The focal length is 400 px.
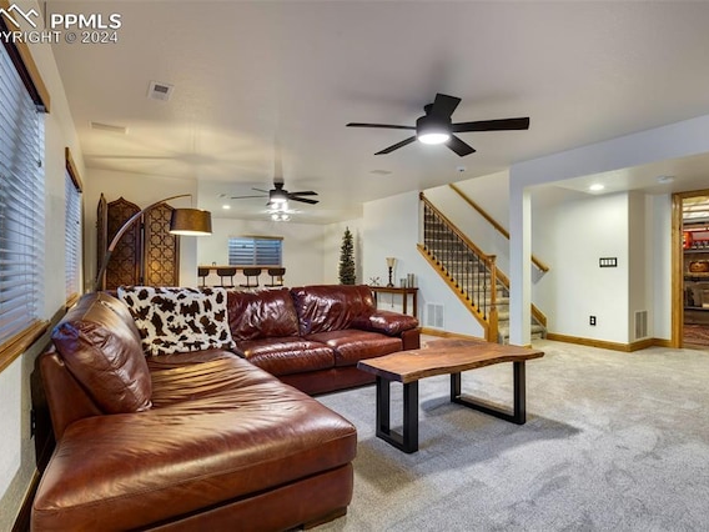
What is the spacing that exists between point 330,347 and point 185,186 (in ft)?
13.2

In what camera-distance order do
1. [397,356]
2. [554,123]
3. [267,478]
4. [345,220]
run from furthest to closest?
[345,220], [554,123], [397,356], [267,478]

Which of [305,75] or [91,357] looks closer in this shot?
[91,357]

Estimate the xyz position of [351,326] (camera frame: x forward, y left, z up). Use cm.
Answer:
(438, 3, -66)

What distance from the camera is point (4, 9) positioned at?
1514 millimetres

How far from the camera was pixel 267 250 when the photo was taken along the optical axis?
37.4ft

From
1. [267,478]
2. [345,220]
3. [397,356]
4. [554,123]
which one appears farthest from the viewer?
[345,220]

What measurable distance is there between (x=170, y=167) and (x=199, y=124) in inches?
76.1

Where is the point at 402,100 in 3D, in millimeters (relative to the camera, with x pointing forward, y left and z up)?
(3212, -390, 1331)

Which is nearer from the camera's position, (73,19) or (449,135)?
(73,19)

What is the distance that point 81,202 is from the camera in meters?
5.15

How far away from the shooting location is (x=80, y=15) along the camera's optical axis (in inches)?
87.0

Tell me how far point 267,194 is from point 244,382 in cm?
540

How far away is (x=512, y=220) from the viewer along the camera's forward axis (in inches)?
205

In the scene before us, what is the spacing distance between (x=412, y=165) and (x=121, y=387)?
4414 millimetres

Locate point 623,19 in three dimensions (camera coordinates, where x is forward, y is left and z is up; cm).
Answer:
(214, -146, 134)

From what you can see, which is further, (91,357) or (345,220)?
(345,220)

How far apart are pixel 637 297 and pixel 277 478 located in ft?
18.4

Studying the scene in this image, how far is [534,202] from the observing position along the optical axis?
6.23m

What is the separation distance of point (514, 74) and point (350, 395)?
9.24 feet

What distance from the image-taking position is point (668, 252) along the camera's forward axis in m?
5.44

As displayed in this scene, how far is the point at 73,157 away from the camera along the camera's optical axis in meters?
3.72

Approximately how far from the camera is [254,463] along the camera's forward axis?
146cm
